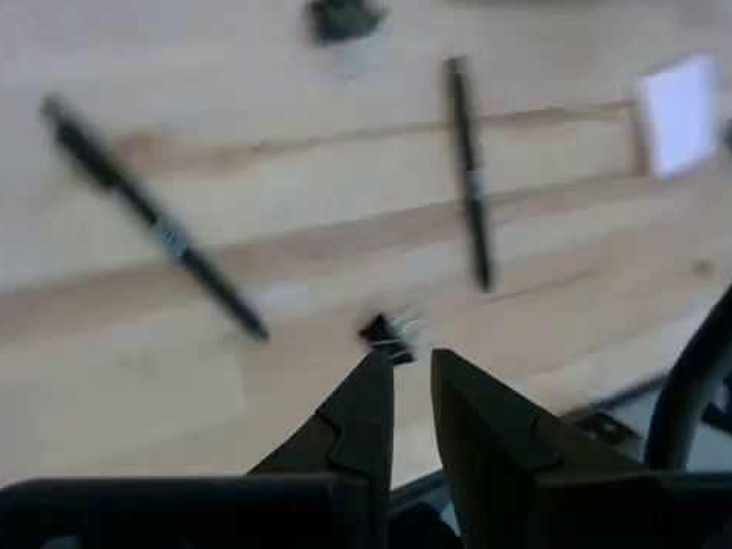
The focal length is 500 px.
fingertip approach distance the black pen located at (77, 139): 12 cm
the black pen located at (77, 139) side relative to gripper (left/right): left
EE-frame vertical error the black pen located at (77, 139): up: 4 cm
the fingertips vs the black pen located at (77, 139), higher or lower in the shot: lower
